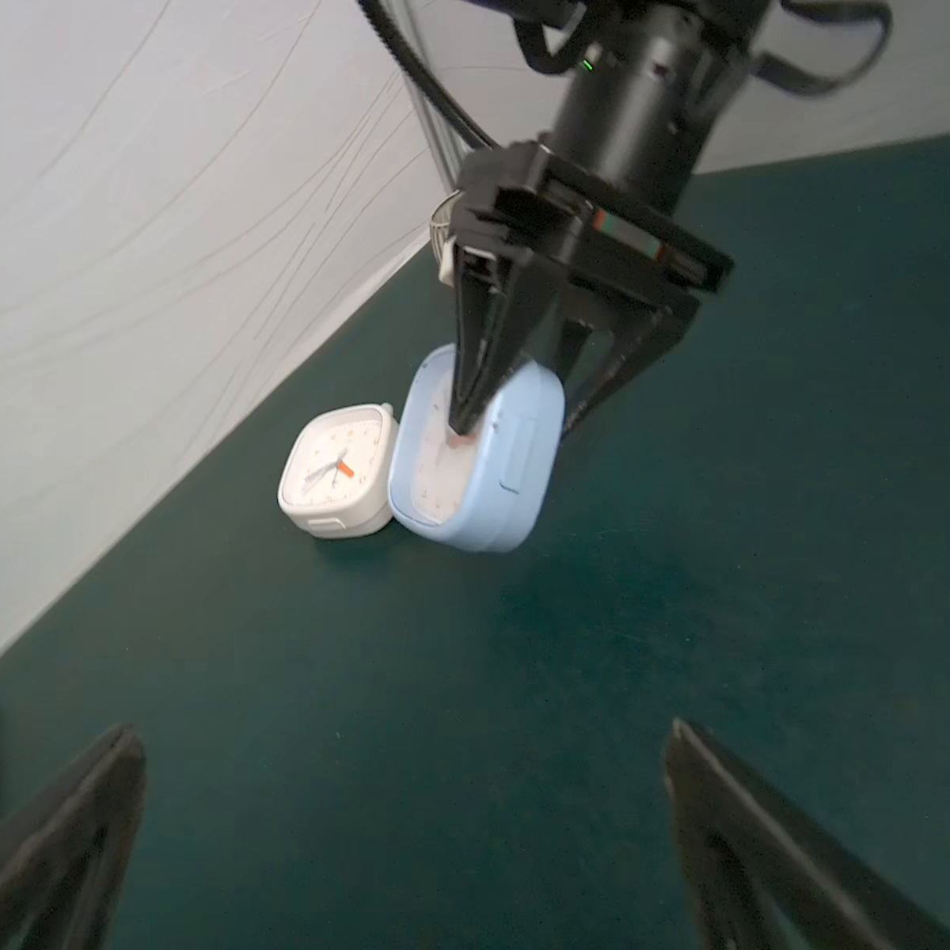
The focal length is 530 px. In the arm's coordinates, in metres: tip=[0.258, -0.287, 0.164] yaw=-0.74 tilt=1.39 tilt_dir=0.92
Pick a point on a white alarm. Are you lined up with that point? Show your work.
White alarm: at (335, 503)
Spot straight below the gripper: below the picture
Gap right in the picture ≈ -0.107 m
Gap up in the picture ≈ 0.224 m
Picture right, in the arm's axes = (cos(yaw), sin(yaw)) = (cos(-0.74), sin(-0.74)) = (0.738, -0.674)
Picture up, in the arm's axes = (-sin(yaw), cos(yaw)) = (0.674, 0.738)
Move = gap right × picture right + gap up × picture up = -0.107 × (0.738, -0.674) + 0.224 × (0.674, 0.738) = (0.072, 0.237) m
Target = tip + move = (0.258, -0.287) + (0.072, 0.237) = (0.330, -0.050) m
Length of the move = √(0.072² + 0.237²) = 0.248 m
Lined up (within 0.02 m)? 0.248 ≥ 0.02, so no
